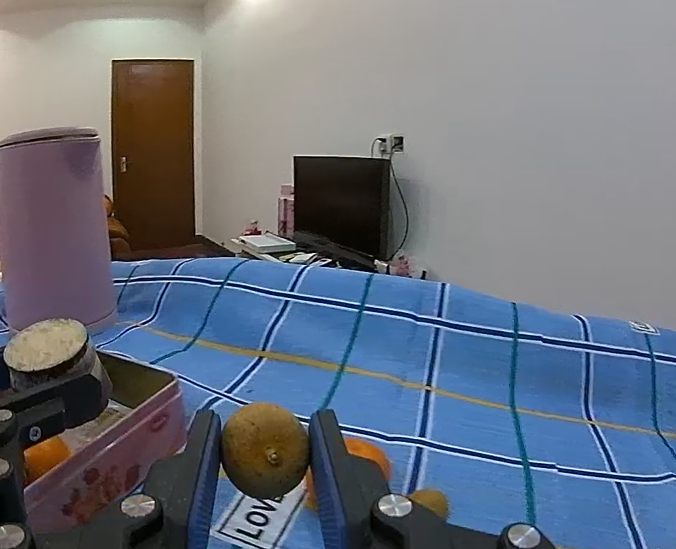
please estimate depth for the spot at pixel (300,140)
Answer: About 8.6 ft
please estimate depth for the spot at pixel (110,480)
Answer: About 0.6 ft
Answer this for the image: the spot at pixel (51,462) closer to the camera than the spot at pixel (31,318)?
Answer: Yes
Checking: how far is the spot at pixel (182,173) from my camera right now?
Answer: About 14.1 ft
the spot at pixel (206,213) vs the spot at pixel (311,0), which is further away
Answer: The spot at pixel (206,213)
